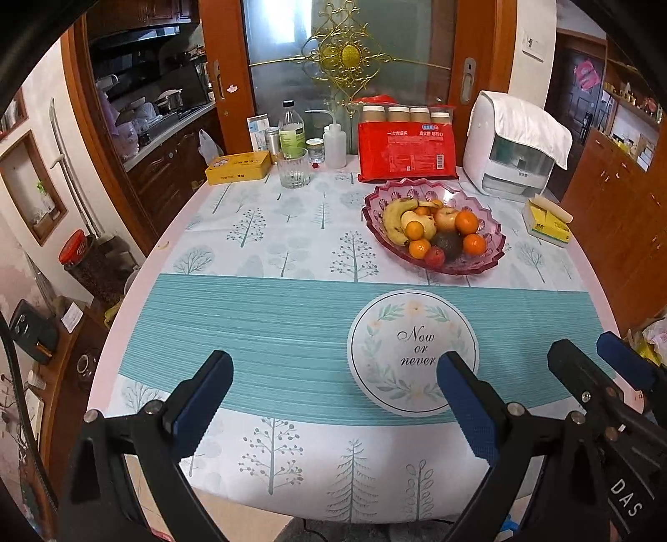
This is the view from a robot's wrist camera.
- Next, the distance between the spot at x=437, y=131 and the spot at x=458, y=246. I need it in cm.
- 36.0cm
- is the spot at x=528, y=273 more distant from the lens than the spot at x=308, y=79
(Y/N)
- N
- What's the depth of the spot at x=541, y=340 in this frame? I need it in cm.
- 33.7cm
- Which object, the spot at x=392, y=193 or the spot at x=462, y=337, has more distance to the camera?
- the spot at x=392, y=193
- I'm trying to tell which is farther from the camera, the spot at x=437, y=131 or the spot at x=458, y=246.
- the spot at x=437, y=131
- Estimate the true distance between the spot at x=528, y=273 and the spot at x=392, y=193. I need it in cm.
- 34.5cm
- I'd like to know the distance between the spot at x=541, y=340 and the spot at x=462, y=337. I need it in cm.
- 17.4cm
